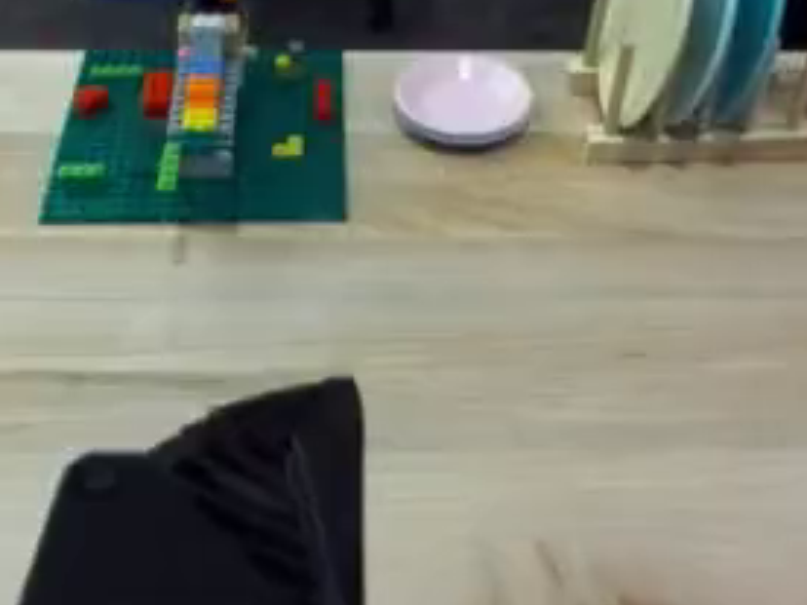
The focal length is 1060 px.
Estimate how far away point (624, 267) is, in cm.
53.8
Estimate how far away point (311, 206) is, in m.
0.565
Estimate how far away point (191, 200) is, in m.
0.568
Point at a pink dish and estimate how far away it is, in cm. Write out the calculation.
Location: (466, 97)
Opposite edges: (396, 102), (530, 102)
Span in pixels = 530 - 396 = 134 px
True span ~ 7.7 cm
Distance from the camera = focal length * true span / span in pixels = 1060 * 7.7 / 134 = 60.9 cm
